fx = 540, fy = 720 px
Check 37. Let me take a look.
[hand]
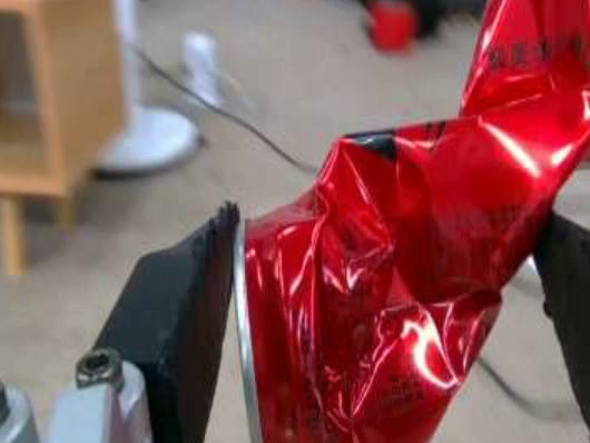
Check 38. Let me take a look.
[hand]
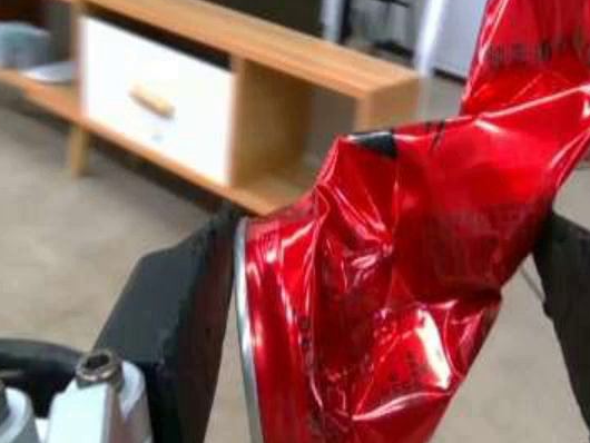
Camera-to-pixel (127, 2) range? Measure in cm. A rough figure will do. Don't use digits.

One hundred thirty-five centimetres.

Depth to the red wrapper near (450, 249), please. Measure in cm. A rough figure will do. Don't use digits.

Eleven centimetres.

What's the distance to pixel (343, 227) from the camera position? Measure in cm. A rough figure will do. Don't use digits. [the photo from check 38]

Twelve centimetres.

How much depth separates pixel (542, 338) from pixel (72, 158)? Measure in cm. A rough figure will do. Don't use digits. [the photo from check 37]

Thirty-one centimetres.

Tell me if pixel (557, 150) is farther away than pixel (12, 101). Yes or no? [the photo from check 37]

No.

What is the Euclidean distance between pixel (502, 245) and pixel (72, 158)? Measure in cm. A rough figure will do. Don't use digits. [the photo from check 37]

One hundred seventeen centimetres.

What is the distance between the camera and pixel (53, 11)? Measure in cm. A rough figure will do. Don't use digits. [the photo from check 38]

One hundred seventy-two centimetres.

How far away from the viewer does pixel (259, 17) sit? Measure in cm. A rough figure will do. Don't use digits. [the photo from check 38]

One hundred fifty-three centimetres.

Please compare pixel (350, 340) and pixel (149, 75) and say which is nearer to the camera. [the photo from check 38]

Pixel (350, 340).

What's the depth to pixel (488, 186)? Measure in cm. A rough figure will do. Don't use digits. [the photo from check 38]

Eleven centimetres.

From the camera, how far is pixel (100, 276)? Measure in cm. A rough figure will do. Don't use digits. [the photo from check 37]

One hundred centimetres.

